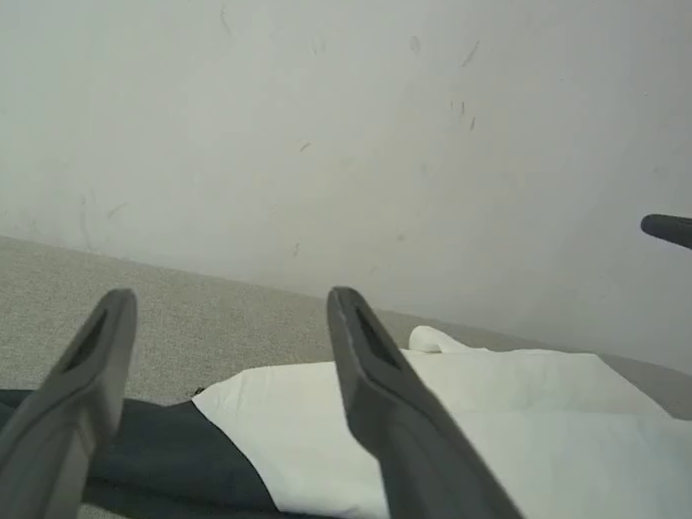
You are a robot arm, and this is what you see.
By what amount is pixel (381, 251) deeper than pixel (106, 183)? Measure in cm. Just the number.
12.0
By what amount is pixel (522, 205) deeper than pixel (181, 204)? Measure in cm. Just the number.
10.1
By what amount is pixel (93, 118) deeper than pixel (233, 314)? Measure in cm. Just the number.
9.0
